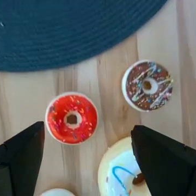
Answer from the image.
Query: What's the distance from my viewpoint to the chocolate sprinkled donut at (x=148, y=85)?
A. 17.0 cm
B. 7.8 cm
Result: A
Query: What's the distance from my viewpoint to the red sprinkled donut at (x=72, y=118)?
A. 11.8 cm
B. 16.8 cm
Result: B
Query: The gripper must shift which way to line up with the chocolate sprinkled donut at (x=148, y=85), left or right?
A. left
B. right
Result: B
Query: Is the red sprinkled donut at (x=72, y=118) to your left, gripper-wise?
A. Yes
B. No
Result: A
